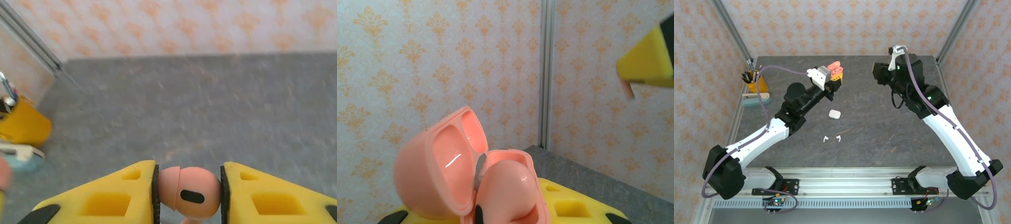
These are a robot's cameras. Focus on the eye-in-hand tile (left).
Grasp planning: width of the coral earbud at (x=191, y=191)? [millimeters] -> Approximately 17 millimeters
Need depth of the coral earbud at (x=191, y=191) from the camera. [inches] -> Approximately 3.4 inches
